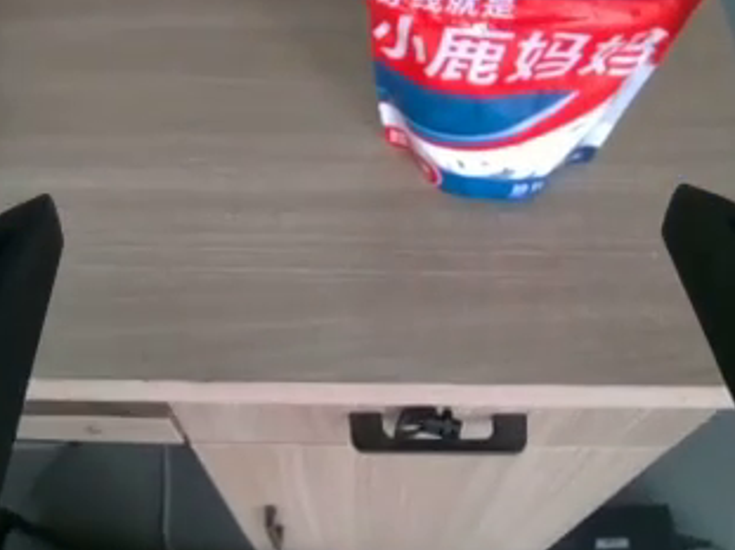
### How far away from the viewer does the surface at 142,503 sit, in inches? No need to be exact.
It's roughly 41 inches from the lens.

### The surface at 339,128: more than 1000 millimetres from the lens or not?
no

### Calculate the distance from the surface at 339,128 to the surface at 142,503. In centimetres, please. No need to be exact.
They're about 74 centimetres apart.

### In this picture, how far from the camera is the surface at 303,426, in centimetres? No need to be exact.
Approximately 50 centimetres.

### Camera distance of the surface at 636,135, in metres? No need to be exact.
Roughly 0.49 metres.

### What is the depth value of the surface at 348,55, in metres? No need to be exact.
That's 0.52 metres.

